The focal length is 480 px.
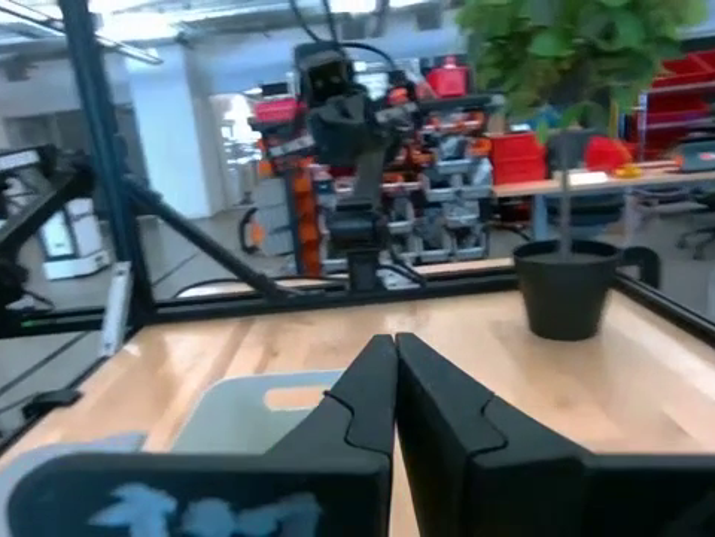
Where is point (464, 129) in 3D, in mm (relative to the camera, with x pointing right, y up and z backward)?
(507, 665, -2316)

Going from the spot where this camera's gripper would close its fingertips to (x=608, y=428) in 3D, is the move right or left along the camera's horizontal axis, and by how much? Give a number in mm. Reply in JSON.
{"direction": "right", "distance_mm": 200}

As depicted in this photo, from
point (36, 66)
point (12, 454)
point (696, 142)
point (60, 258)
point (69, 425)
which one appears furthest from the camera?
point (36, 66)

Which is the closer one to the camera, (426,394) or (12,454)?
(426,394)

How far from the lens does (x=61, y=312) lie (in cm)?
79.1

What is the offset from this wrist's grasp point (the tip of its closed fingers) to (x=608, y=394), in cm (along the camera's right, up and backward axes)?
(22.6, -9.8, -34.2)

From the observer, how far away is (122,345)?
0.690 meters

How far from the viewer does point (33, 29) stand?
448.4cm

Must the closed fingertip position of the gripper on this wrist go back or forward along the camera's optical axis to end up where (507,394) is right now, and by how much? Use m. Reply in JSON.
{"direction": "forward", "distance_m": 0.359}

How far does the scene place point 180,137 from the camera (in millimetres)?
5082

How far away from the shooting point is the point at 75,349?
296.0cm

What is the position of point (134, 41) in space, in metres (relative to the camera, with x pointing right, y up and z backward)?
(-2.287, 2.331, -4.855)

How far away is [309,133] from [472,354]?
1.018 ft

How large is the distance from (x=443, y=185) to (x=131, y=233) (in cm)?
183.0

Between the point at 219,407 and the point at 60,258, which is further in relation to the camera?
the point at 60,258

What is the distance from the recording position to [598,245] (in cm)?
59.6

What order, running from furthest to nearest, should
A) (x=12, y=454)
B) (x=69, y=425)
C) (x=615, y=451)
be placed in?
(x=69, y=425) > (x=12, y=454) > (x=615, y=451)

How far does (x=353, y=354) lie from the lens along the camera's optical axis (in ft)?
1.936

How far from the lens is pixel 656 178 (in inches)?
88.97

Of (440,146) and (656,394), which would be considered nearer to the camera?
(656,394)

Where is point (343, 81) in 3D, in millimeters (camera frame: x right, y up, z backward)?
(-16, 210, -542)

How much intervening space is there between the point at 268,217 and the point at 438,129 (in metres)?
1.213

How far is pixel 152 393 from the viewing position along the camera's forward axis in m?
0.539

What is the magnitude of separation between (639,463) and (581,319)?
1.868 feet

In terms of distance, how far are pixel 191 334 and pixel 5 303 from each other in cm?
32.6

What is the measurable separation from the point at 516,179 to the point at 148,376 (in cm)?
222.2

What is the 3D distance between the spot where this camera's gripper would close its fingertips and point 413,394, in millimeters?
28
